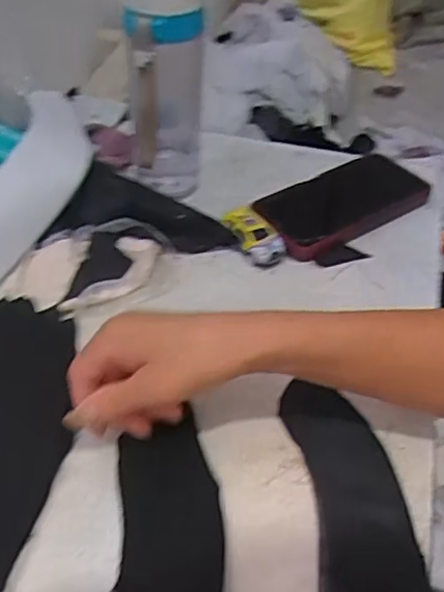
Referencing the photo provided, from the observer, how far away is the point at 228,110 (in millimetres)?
1265

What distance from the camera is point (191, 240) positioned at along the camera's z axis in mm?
520

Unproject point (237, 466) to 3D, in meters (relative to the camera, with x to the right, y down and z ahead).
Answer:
(0.010, 0.108, 0.375)

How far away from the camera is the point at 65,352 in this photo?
1.405ft

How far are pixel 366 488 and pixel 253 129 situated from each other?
3.263ft

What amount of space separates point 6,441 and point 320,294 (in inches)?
10.67

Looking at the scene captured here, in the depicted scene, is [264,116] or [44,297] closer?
[44,297]

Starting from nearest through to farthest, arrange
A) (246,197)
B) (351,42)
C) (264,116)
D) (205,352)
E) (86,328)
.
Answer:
(205,352), (86,328), (246,197), (264,116), (351,42)

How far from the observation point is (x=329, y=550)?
13.10 inches

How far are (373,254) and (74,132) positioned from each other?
305 mm

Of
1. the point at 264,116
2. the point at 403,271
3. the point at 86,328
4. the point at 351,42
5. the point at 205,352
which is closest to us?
the point at 205,352

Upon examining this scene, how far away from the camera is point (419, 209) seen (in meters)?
0.573

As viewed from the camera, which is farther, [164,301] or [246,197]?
[246,197]

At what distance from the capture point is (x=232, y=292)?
0.503 metres

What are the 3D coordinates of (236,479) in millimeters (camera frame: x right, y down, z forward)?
(9, 114, 368)

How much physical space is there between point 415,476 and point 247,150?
1.270 feet

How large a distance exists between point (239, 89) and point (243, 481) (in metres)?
1.060

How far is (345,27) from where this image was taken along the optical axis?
1.741 metres

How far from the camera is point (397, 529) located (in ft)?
1.140

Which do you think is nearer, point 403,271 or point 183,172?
point 403,271

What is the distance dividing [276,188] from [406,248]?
5.12 inches

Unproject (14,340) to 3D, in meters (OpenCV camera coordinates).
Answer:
(-0.147, 0.031, 0.419)

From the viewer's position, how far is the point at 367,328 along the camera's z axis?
1.158ft
